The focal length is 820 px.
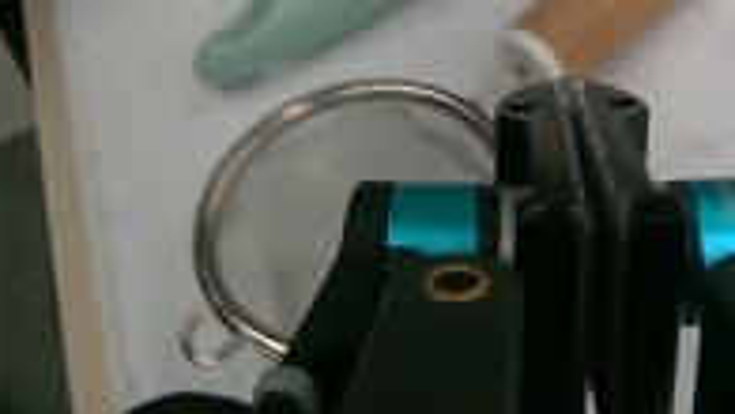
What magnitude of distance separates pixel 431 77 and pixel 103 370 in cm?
10.7

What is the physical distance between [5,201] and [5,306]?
0.046m

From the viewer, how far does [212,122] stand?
0.234m

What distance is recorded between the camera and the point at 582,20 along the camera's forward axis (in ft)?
0.604

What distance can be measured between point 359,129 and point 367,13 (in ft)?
0.171

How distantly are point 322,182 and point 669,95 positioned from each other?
0.288 feet

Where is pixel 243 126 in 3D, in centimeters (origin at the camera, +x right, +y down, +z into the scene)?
(-3.3, -2.3, 23.0)

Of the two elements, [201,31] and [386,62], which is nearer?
[386,62]

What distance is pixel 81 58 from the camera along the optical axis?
264 mm

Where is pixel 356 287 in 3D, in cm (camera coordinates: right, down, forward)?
(-0.1, 0.8, 8.1)

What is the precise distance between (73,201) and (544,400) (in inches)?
7.19

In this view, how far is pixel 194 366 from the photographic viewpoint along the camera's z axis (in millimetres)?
196

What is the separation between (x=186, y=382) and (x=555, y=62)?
110 mm

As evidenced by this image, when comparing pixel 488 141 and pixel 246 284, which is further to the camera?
pixel 246 284

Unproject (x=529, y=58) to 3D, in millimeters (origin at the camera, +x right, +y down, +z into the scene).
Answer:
(37, -34, 184)

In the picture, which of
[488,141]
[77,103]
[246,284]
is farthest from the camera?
[77,103]

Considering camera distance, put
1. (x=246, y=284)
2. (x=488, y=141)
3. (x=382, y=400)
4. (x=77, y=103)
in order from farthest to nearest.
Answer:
1. (x=77, y=103)
2. (x=246, y=284)
3. (x=488, y=141)
4. (x=382, y=400)

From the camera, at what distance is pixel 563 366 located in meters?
0.079

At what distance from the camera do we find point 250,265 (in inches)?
8.02

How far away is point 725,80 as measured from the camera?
193 millimetres

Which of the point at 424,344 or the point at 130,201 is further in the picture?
the point at 130,201

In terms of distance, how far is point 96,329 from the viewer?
0.210 meters

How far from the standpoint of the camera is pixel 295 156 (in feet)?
0.642
